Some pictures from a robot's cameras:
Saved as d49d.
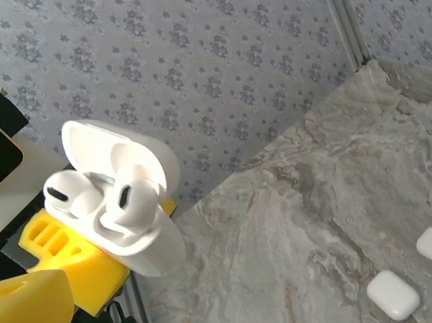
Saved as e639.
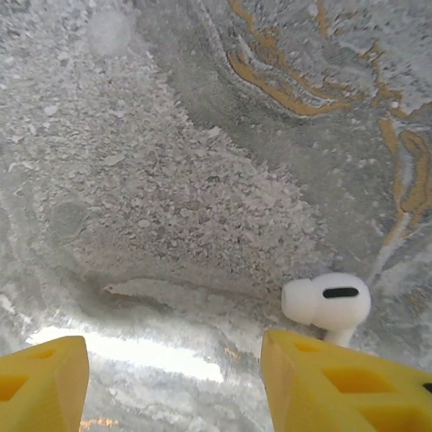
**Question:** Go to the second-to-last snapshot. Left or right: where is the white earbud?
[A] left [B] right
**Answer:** A

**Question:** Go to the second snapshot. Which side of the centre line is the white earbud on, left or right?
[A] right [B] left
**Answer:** A

